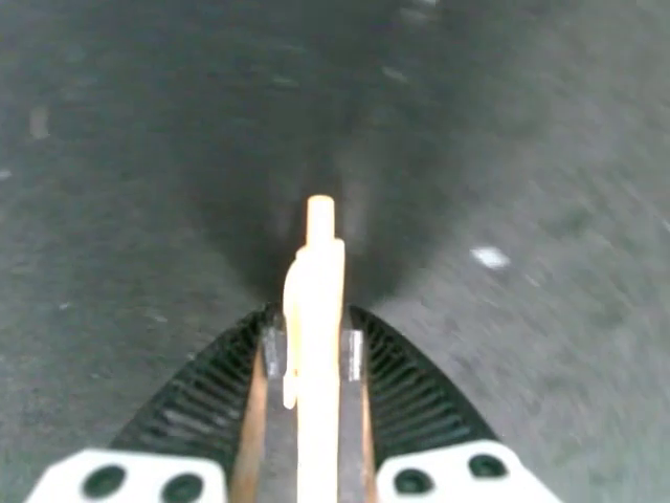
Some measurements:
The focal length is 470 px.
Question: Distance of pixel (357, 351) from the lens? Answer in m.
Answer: 0.123 metres.

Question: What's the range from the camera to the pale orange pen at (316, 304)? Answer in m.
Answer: 0.126 metres.

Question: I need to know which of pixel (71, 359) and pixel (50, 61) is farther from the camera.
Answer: Pixel (71, 359).

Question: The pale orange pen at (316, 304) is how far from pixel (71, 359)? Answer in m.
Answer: 0.086 metres.

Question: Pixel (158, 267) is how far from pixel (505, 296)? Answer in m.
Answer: 0.105 metres.

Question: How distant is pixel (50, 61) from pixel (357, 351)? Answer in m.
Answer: 0.108 metres.

